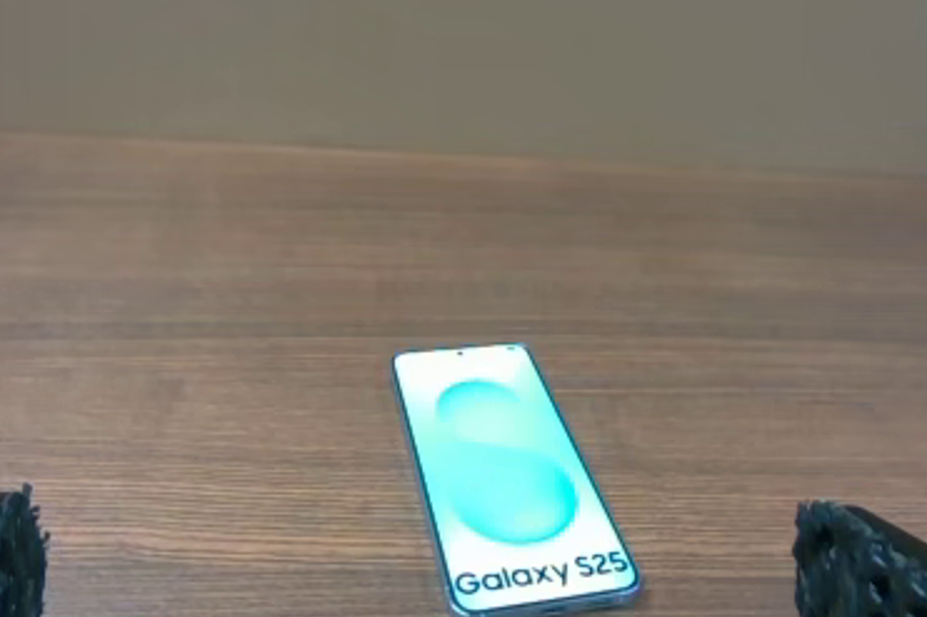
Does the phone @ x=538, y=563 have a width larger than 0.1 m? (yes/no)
No.

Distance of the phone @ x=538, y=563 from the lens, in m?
It's about 0.288 m away.

